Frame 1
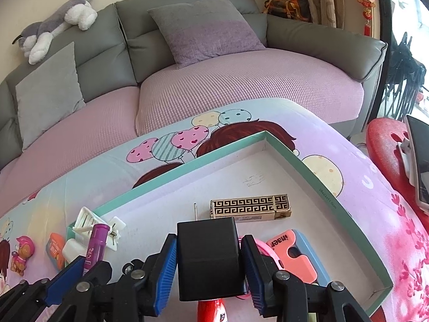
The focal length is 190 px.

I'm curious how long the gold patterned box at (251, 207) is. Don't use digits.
Three inches
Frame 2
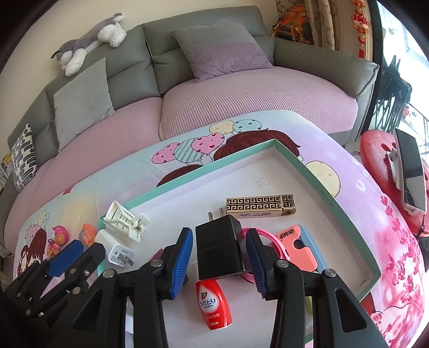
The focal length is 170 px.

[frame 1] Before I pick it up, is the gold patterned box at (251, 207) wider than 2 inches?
No
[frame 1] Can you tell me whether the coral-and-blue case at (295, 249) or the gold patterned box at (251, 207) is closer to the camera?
The coral-and-blue case
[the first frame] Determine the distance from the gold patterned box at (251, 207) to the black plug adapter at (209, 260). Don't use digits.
Four inches
